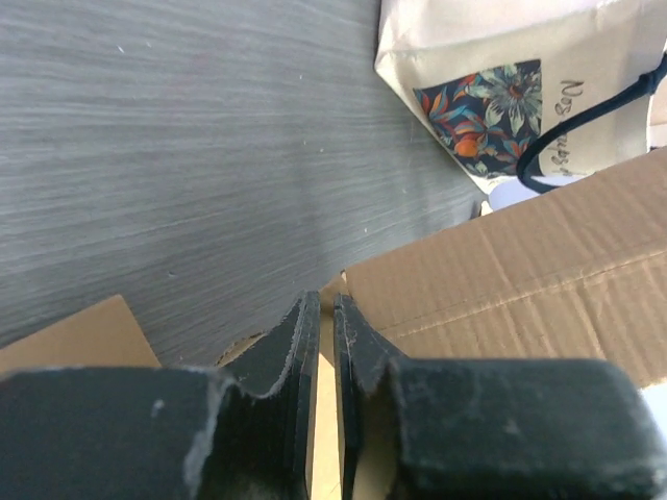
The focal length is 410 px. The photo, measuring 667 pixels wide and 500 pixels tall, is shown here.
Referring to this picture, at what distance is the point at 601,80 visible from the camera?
0.382 m

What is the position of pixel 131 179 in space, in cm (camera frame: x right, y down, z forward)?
(-11.6, -4.2, 23.3)

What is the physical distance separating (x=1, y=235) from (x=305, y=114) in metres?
0.238

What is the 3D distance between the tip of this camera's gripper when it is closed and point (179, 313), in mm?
136

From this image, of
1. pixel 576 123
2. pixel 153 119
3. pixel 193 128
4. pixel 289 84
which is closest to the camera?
pixel 153 119

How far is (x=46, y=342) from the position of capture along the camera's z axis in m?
0.189

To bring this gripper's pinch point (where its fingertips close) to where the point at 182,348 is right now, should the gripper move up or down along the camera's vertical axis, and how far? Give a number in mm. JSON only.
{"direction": "down", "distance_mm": 40}

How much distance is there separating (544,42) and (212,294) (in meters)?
0.379

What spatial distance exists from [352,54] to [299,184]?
0.559 feet

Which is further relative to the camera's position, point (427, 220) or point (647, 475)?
point (427, 220)

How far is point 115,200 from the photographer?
0.225 metres

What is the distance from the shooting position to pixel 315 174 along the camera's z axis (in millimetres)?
355

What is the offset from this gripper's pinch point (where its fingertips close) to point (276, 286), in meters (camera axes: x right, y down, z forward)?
(-0.040, 0.008, 0.161)

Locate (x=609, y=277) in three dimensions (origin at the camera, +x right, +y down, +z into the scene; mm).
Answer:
(81, 7, 119)

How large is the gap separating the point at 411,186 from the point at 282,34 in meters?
0.224

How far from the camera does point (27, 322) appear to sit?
0.190 m

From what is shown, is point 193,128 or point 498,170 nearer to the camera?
point 193,128

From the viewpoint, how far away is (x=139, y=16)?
0.799ft

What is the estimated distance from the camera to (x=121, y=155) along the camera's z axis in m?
0.229

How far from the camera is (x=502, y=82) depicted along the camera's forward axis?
43.7 cm

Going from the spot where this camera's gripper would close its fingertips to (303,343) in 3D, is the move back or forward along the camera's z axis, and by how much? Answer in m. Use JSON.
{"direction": "back", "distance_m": 0.053}

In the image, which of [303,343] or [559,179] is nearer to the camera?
[303,343]

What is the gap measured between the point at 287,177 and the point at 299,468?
278 mm

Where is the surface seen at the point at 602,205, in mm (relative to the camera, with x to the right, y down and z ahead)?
(87, -15, 131)

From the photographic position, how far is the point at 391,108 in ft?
1.525

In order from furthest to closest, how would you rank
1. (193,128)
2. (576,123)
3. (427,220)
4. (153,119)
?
(427,220), (576,123), (193,128), (153,119)
